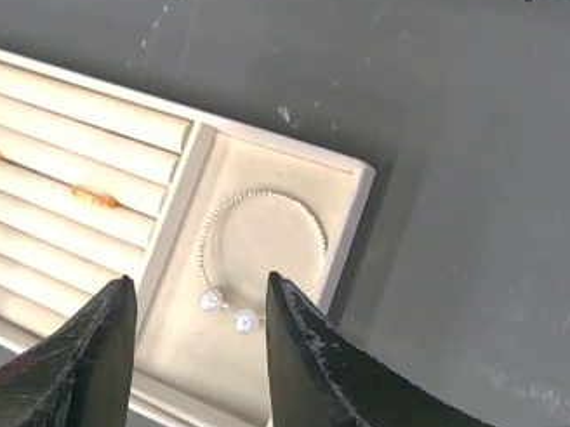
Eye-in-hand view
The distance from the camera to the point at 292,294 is 13 cm.
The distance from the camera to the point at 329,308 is 30 cm.
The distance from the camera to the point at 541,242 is 28 cm.
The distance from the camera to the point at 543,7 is 29 cm.
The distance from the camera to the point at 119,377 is 12 cm.
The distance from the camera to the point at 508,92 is 29 cm.
